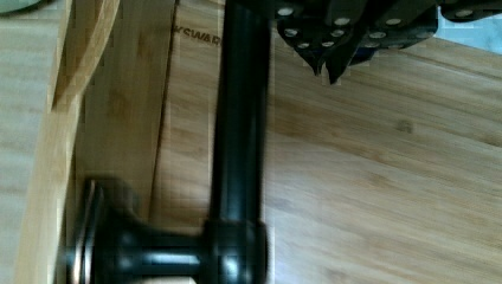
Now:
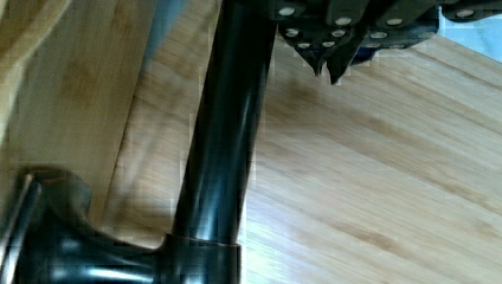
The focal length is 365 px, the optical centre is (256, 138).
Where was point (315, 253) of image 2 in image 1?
hidden
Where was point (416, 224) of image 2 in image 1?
[317, 184]
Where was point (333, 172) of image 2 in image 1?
hidden
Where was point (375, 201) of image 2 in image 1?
[277, 168]
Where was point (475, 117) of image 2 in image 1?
[368, 81]
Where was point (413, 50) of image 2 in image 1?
hidden
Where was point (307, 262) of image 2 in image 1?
hidden
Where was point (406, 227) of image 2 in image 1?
[308, 188]
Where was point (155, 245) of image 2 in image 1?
hidden
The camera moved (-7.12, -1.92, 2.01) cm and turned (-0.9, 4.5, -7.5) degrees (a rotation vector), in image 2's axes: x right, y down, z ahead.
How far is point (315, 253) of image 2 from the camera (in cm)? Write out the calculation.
Match in image 1: hidden, so can't triangulate
Estimated depth: about 19.1 cm
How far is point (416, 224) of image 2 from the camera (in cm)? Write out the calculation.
Match in image 1: (317, 184)
Lens distortion: small
Corrected for the turn = (317, 184) rotated by (0.9, -4.5, 7.5) degrees = (282, 183)
Disparity in x = 282 - 416 = -134 px
Pixels from centre = 282 - 256 = 26 px
Depth = (focal length * move right - pixels from centre * move ahead) / disparity = (365 * (-7.12) - 26 * 2.01) / (-134) = (-2598.8 - 52.26) / (-134) = -2651.06 / (-134) = 19.8 cm
